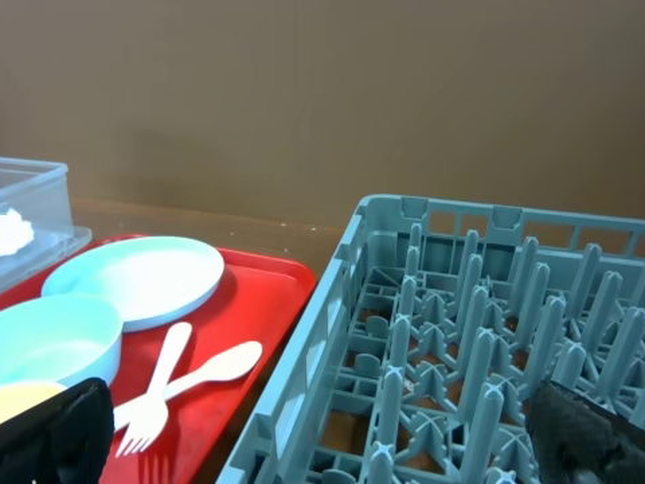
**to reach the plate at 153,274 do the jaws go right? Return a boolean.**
false

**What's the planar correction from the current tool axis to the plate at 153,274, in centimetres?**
19.5 cm to the left, then 17.3 cm down

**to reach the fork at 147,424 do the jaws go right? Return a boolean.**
false

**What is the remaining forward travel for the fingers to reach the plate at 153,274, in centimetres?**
about 36.5 cm

